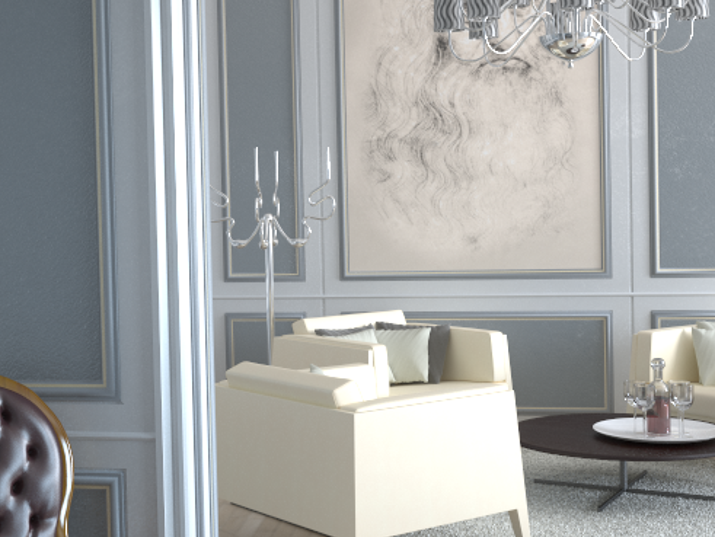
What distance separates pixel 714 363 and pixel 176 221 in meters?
3.46

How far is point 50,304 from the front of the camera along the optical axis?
284cm

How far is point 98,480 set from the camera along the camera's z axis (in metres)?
2.84

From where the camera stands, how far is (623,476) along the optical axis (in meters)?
5.10

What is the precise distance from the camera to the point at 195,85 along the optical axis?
297 centimetres

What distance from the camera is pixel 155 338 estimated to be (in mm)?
2811

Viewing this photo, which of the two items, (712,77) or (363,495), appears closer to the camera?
(363,495)

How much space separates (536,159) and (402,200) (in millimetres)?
665

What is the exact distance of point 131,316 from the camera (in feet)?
9.26

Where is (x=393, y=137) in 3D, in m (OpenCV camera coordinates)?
(0.18, -0.64, 6.38)

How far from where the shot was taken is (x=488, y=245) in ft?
20.9

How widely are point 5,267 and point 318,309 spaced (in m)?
3.68

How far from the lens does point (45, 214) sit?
111 inches

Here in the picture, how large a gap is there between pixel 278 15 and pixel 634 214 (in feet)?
6.45

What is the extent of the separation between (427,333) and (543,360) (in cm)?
80

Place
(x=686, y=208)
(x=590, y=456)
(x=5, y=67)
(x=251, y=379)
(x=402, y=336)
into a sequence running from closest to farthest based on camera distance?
(x=5, y=67) → (x=251, y=379) → (x=590, y=456) → (x=402, y=336) → (x=686, y=208)

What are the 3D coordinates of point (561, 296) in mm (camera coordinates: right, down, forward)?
(968, 131, 6343)

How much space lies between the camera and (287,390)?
4.07 meters

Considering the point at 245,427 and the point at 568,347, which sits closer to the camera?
the point at 245,427

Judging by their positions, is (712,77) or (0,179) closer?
(0,179)

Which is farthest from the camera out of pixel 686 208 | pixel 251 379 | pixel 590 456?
pixel 686 208

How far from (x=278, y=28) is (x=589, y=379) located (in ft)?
7.47

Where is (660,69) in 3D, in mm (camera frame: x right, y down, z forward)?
(1411, -939, 6239)
